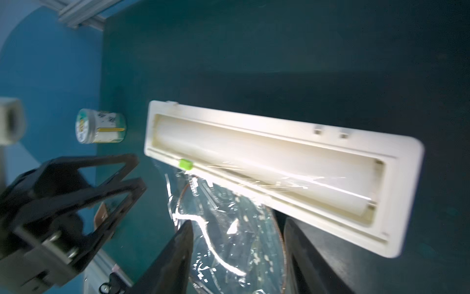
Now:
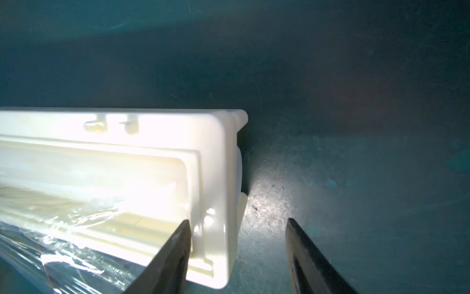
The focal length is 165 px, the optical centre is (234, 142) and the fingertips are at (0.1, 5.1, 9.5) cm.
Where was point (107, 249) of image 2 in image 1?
[284, 208]
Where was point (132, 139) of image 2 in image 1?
[343, 143]
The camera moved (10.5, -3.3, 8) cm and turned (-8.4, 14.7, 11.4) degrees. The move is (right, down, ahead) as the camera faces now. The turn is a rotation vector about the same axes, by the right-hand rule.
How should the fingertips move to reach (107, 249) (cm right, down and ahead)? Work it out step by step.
Same point in image 1: (284, 208)
Lens distortion: small
Corrected for the turn = (284, 208) rotated by (8.4, -14.7, -11.4) degrees = (248, 173)
Parallax in x = 248 - 107 = 141 px
Pixels from centre = 248 - 234 = 14 px
Depth = (focal length × move right - pixels from centre × move ahead) / parallax = (165 × 10.5 - 14 × 8) / 141 = (1732.5 - 112) / 141 = 1620.5 / 141 = 11.5 cm
Right of the camera ≈ -8.9 cm
Down from the camera ≈ 7.0 cm
From the fingertips = (right, down, depth) - fingertips = (-8.9, 7.0, 11.5) - (0.1, 5.1, 9.5) = (-9.0, 1.9, 2.0) cm
Between the fingers? no
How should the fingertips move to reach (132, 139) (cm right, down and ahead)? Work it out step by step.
Same point in image 1: (343, 143)
Lens distortion: small
Corrected for the turn = (343, 143) rotated by (8.4, -14.7, -11.4) degrees = (288, 104)
Parallax in x = 288 - 132 = 156 px
Pixels from centre = 288 - 234 = 54 px
Depth = (focal length × move right - pixels from centre × move ahead) / parallax = (165 × 10.5 - 54 × 8) / 156 = (1732.5 - 432) / 156 = 1300.5 / 156 = 8.3 cm
Right of the camera = (x - centre x) × depth / focal length = (132 - 234) × 8.3 / 165 = -5.1 cm
Down from the camera = (y - centre y) × depth / focal length = (139 - 142) × 8.3 / 165 = -0.2 cm
From the fingertips = (right, down, depth) - fingertips = (-5.1, -0.2, 8.3) - (0.1, 5.1, 9.5) = (-5.2, -5.3, -1.2) cm
Between the fingers? no
